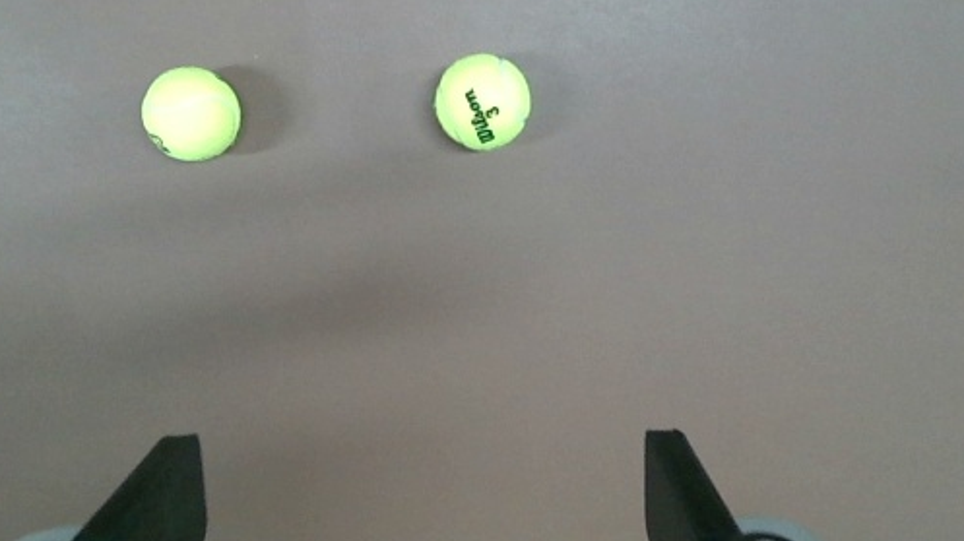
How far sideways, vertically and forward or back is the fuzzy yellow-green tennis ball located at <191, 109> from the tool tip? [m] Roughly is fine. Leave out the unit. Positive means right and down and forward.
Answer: (-0.18, -0.06, 0.36)
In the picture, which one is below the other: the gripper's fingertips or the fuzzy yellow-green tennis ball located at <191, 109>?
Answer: the gripper's fingertips
